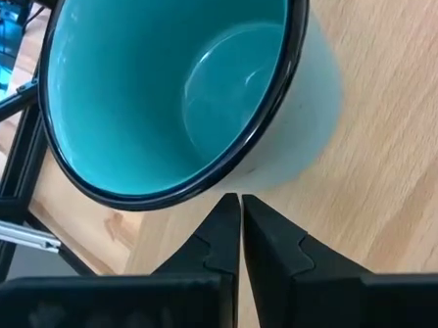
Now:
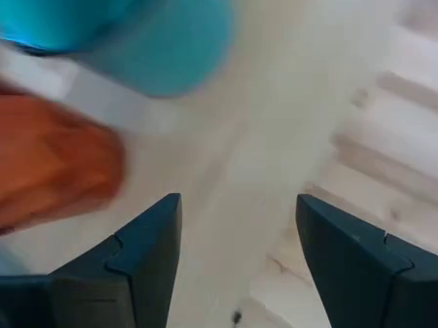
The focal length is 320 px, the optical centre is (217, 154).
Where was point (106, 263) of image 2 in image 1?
on the gripper
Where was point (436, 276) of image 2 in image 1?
on the gripper
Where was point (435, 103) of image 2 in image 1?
out of view
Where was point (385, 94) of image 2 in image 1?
out of view
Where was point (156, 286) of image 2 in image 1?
on the gripper
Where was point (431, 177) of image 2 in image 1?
out of view
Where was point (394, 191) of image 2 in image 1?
out of view
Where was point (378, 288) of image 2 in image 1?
on the gripper
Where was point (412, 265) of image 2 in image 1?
on the gripper
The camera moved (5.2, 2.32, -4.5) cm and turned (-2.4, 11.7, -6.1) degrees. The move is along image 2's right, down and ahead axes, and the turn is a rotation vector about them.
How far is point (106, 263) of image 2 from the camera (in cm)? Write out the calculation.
Match in image 1: it moves with the camera, so can't triangulate
Depth by eye ≈ 6.0 cm
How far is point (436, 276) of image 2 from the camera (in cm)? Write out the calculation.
Match in image 1: it moves with the camera, so can't triangulate
Depth by eye ≈ 5.9 cm
